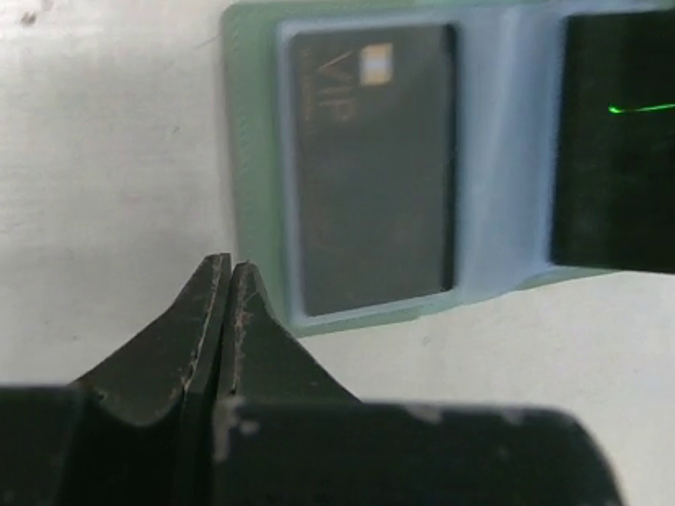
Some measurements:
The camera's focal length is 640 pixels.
[request] Give me the longest visible dimension of the black credit card at (374,88).
A. 85 mm B. 53 mm
[reply] A.
[request] Could you tell me the width of the black credit card at (374,88)?
A. 15 mm B. 50 mm C. 28 mm
[reply] B.
